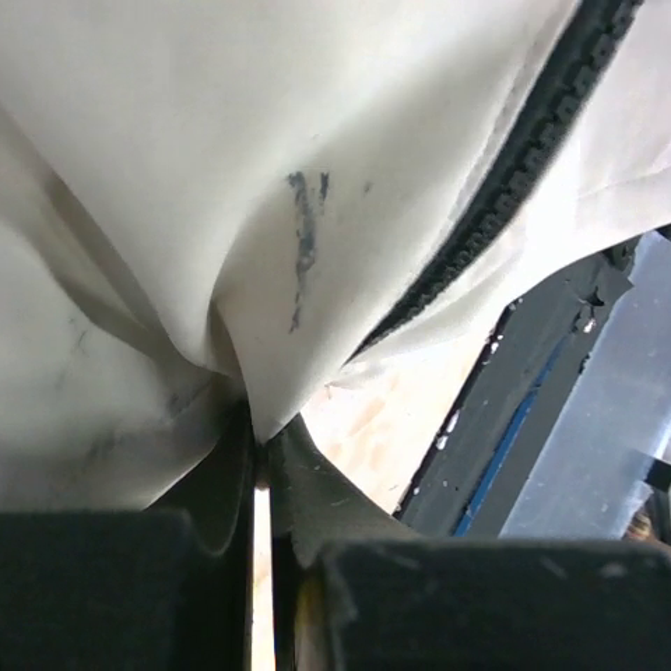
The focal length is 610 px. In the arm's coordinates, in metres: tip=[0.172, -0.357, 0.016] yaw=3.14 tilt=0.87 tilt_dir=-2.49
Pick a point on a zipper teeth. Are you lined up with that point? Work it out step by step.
Zipper teeth: pixel (517, 168)
Going straight down, the gripper lands at: (254, 406)
Offset right in the image ≈ 0.050 m
Offset up in the image ≈ 0.057 m
Image right, in the arm's axes = (cos(yaw), sin(yaw)) = (cos(3.14), sin(3.14)) = (-1.000, 0.002)
Image up, in the arm's axes = (-sin(yaw), cos(yaw)) = (-0.002, -1.000)
Move = offset right × image right + offset up × image up = 0.050 × (-1.000, 0.002) + 0.057 × (-0.002, -1.000) = (-0.050, -0.057) m
New position = tip + move = (0.172, -0.357) + (-0.050, -0.057) = (0.122, -0.414) m
Distance to move = √((-0.050)² + (-0.057)²) = 0.076 m
Lined up (within 0.02 m)? 0.076 ≥ 0.02, so no
